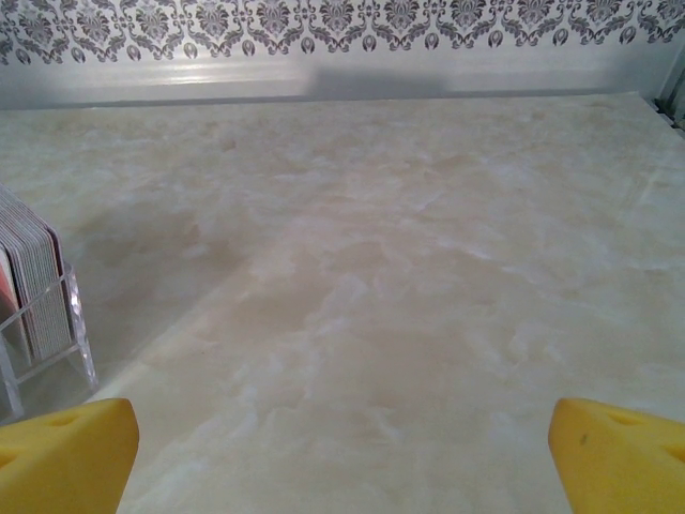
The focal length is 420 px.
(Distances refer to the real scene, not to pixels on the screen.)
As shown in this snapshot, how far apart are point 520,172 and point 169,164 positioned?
276 mm

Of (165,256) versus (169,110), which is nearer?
(165,256)

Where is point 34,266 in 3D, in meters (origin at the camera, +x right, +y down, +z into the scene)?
(-0.118, 0.002, 0.160)

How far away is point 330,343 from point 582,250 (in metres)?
0.162

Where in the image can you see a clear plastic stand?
(77, 327)

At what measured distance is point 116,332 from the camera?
0.737 ft

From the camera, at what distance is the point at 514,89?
1.375 feet

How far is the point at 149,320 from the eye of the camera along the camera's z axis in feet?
0.751

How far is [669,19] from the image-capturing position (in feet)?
1.222

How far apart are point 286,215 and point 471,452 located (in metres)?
0.184

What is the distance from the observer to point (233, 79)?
43.1 cm

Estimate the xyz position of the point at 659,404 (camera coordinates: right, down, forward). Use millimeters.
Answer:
(138, 62, 181)

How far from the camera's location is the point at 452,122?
1.215 ft

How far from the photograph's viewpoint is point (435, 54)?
0.403m

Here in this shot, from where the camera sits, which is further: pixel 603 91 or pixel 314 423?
pixel 603 91

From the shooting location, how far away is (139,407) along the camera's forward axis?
0.634 ft

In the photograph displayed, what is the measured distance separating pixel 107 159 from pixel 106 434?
33.7cm

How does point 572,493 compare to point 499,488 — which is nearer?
point 572,493
